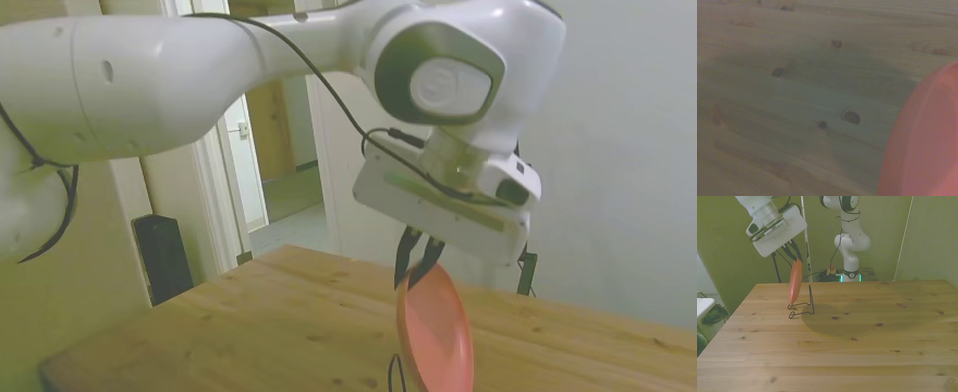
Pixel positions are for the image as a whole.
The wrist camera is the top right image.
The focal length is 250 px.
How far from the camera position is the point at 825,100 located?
457 mm

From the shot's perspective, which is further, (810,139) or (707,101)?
(707,101)

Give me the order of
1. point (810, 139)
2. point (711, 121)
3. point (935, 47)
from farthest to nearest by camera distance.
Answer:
point (711, 121)
point (810, 139)
point (935, 47)

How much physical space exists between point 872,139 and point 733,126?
310 millimetres

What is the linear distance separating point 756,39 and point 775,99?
0.147 meters

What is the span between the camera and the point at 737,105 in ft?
1.810

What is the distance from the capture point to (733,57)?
57.7 cm

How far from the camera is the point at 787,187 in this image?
0.470m

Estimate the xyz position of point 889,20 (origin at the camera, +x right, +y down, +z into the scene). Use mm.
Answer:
(105, -132, 424)

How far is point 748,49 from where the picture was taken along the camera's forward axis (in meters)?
0.559

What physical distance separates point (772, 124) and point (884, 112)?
0.739ft

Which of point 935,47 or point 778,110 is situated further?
point 778,110

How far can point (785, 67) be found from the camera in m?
0.508

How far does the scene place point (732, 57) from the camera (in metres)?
0.579

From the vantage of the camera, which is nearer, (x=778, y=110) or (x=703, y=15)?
(x=778, y=110)

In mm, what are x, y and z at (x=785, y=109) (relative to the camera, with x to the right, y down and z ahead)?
(-82, 20, 494)

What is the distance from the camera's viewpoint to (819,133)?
1.492 ft

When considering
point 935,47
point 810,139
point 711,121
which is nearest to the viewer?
point 935,47

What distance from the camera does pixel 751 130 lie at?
52.5 centimetres

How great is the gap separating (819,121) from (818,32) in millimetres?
172

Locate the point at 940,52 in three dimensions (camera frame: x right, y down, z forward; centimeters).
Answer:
(17.0, -7.0, 38.0)

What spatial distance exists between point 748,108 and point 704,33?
252 millimetres

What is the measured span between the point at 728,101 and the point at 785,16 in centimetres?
22.6
